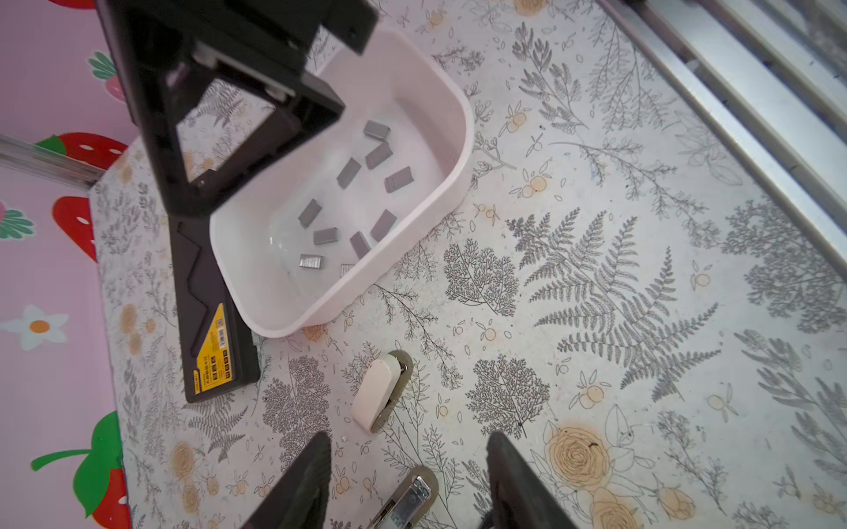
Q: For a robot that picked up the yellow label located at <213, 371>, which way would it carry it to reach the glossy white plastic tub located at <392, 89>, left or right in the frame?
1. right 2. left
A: 1
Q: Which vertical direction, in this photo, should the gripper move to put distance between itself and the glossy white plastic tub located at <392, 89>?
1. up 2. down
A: 2
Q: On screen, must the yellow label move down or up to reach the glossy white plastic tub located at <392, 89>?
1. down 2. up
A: 2
